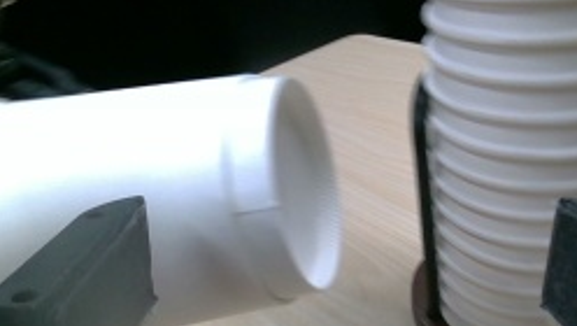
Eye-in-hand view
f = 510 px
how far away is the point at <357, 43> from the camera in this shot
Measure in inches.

about 27.3 inches

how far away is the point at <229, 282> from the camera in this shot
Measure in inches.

about 5.3 inches

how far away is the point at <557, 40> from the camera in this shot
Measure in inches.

about 6.0 inches

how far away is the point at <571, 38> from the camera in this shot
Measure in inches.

about 5.9 inches

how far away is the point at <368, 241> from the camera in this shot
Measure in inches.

about 13.1 inches

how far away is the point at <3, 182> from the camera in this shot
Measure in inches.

about 5.4 inches

